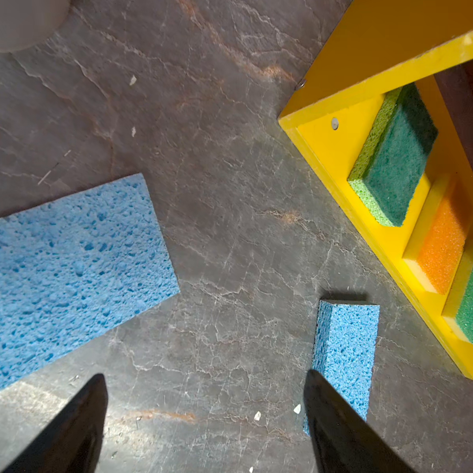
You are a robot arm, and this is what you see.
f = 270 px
the green-topped sponge near (388,168) z-depth: 0.243 m.
closest between the greyer blue sponge near (7,291) and the orange-topped sponge near (433,252): The greyer blue sponge.
straight-line distance the orange-topped sponge near (433,252) to the greyer blue sponge near (7,291): 0.382 m.
the green-topped sponge near (388,168) size along longest axis: 0.119 m.
